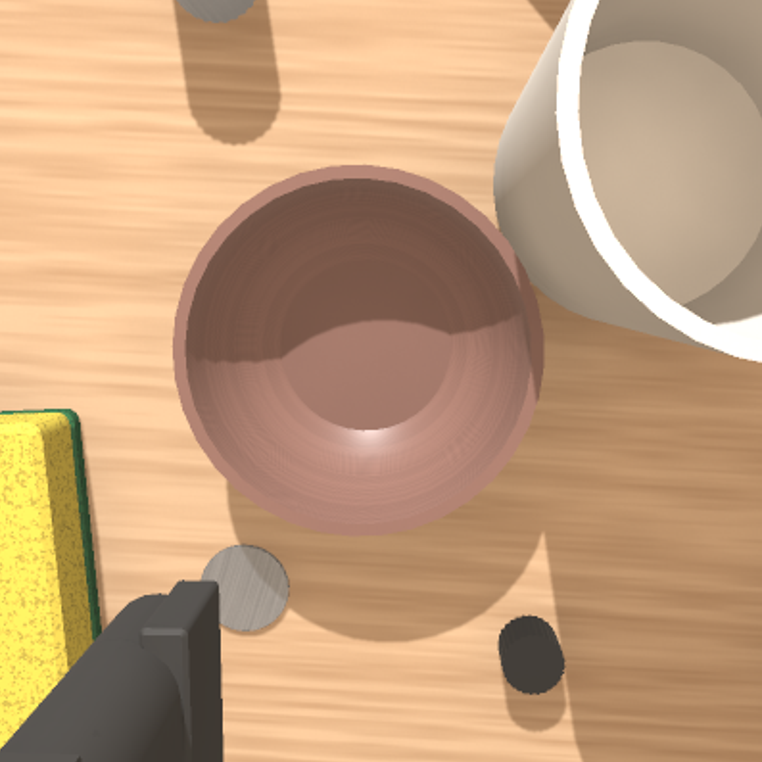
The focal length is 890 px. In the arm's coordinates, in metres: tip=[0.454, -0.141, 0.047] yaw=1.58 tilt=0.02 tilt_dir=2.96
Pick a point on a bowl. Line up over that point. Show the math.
Bowl: at (357, 350)
Going straight down, the gripper lands at: (461, 470)
Error right in the picture ≈ -0.027 m
Error up in the picture ≈ 0.028 m
Picture right, in the arm's axes = (cos(yaw), sin(yaw)) = (cos(1.58), sin(1.58)) = (-0.009, 1.000)
Picture up, in the arm's axes = (-sin(yaw), cos(yaw)) = (-1.000, -0.009)
Move = error right * picture right + error up * picture up = -0.027 * (-0.009, 1.000) + 0.028 * (-1.000, -0.009) = (-0.028, -0.027) m
Target = tip + move = (0.454, -0.141) + (-0.028, -0.027) = (0.426, -0.168) m
Length of the move = sqrt((-0.028)^2 + (-0.027)^2) = 0.039 m
Lined up already (within 0.02 m)? 0.039 >= 0.02, so no
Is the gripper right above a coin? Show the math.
Coin: at (248, 586)
Going straight down, the gripper lands at: (461, 470)
Error right in the picture ≈ -0.057 m
Error up in the picture ≈ -0.038 m
Picture right, in the arm's axes = (cos(yaw), sin(yaw)) = (cos(1.58), sin(1.58)) = (-0.009, 1.000)
Picture up, in the arm's axes = (-sin(yaw), cos(yaw)) = (-1.000, -0.009)
Move = error right * picture right + error up * picture up = -0.057 * (-0.009, 1.000) + (-0.038) * (-1.000, -0.009) = (0.039, -0.057) m
Target = tip + move = (0.454, -0.141) + (0.039, -0.057) = (0.493, -0.198) m
Length of the move = sqrt(0.039^2 + (-0.057)^2) = 0.069 m
Lined up (within 0.02 m)? 0.069 >= 0.02, so no
